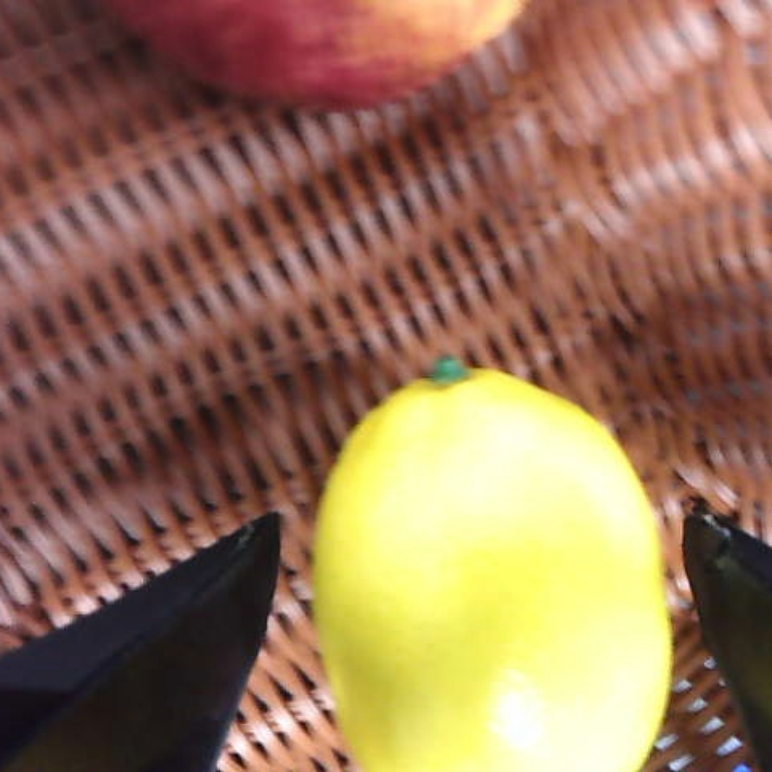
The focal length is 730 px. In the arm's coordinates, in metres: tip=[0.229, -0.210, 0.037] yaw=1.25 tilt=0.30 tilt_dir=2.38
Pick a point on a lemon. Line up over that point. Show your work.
Lemon: pixel (491, 594)
Where the gripper would land: (484, 534)
Gap right in the picture ≈ -0.003 m
Gap up in the picture ≈ 0.000 m
Picture right, in the arm's axes = (cos(yaw), sin(yaw)) = (cos(1.25), sin(1.25)) = (0.315, 0.949)
Picture up, in the arm's axes = (-sin(yaw), cos(yaw)) = (-0.949, 0.315)
Move = gap right × picture right + gap up × picture up = -0.003 × (0.315, 0.949) + 0.000 × (-0.949, 0.315) = (-0.001, -0.003) m
Target = tip + move = (0.229, -0.210) + (-0.001, -0.003) = (0.228, -0.213) m
Length of the move = √((-0.001)² + (-0.003)²) = 0.003 m
Already lined up (within 0.02 m)? 0.003 < 0.02, so yes
